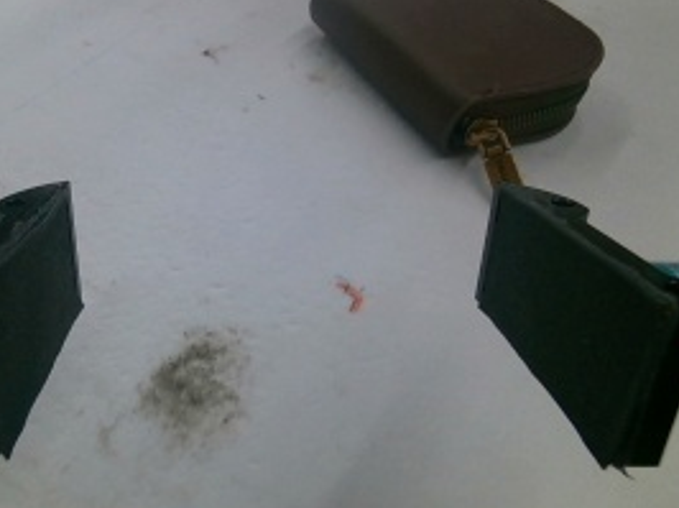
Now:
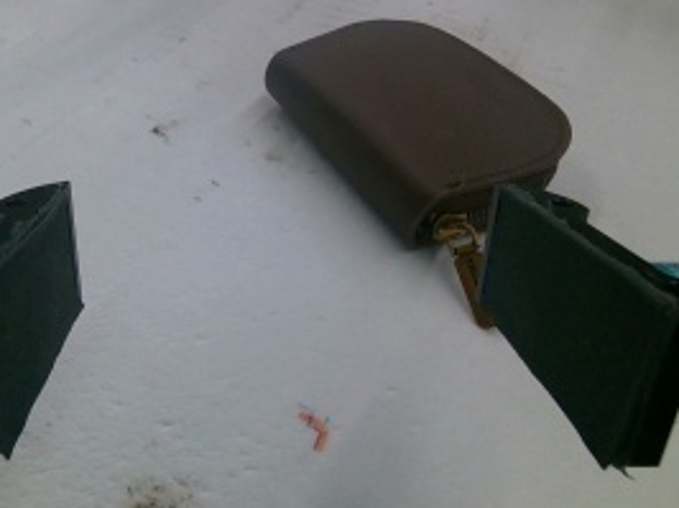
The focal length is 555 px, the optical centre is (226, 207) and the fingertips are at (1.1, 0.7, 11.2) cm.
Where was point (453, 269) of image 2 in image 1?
[483, 172]
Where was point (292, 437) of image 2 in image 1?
[329, 301]
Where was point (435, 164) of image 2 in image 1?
[468, 75]
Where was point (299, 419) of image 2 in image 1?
[336, 287]
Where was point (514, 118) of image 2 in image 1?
[548, 38]
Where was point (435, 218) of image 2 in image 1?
[467, 123]
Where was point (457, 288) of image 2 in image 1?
[487, 190]
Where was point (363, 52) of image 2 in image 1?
out of view
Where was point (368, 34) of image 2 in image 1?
out of view
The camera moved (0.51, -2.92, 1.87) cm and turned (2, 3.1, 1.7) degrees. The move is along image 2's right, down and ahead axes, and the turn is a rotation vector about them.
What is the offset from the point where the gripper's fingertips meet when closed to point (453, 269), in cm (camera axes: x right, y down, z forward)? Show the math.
In image 1: (483, 172)
Lens distortion: small
Without the rotation = (483, 172) rotated by (-2, -3.1, -1.7) degrees = (446, 185)
Shift in y = 185 - 269 = -84 px
Pixels from centre = 185 - 207 = -22 px
Depth = (focal length × move down - pixels from centre × move ahead) / shift = (555 × (-2.92) - (-22) × 1.87) / (-84) = (-1620.6 - (-41.14)) / (-84) = -1579.46 / (-84) = 18.8 cm
Right of the camera = (x - centre x) × depth / focal length = (453 - 226) × 18.8 / 555 = 7.7 cm
Down from the camera = (y - centre y) × depth / focal length = (269 - 207) × 18.8 / 555 = 2.1 cm
Offset = (right, down, depth) - fingertips = (7.7, 2.1, 18.8) - (1.1, 0.7, 11.2) = (6.6, 1.4, 7.6) cm
If I closed now, would that point be between the fingertips? no
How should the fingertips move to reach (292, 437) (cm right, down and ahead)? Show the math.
In image 1: (329, 301)
Lens distortion: small
Without the rotation = (329, 301) rotated by (-2, -3.1, -1.7) degrees = (302, 317)
Shift in y = 317 - 437 = -120 px
Pixels from centre = 317 - 207 = 110 px
Depth = (focal length × move down - pixels from centre × move ahead) / shift = (555 × (-2.92) - 110 × 1.87) / (-120) = (-1620.6 - 205.7) / (-120) = -1826.3 / (-120) = 15.2 cm
Right of the camera = (x - centre x) × depth / focal length = (292 - 226) × 15.2 / 555 = 1.8 cm
Down from the camera = (y - centre y) × depth / focal length = (437 - 207) × 15.2 / 555 = 6.3 cm
Offset = (right, down, depth) - fingertips = (1.8, 6.3, 15.2) - (1.1, 0.7, 11.2) = (0.7, 5.6, 4.0) cm
If I closed now, would that point be between the fingertips? no
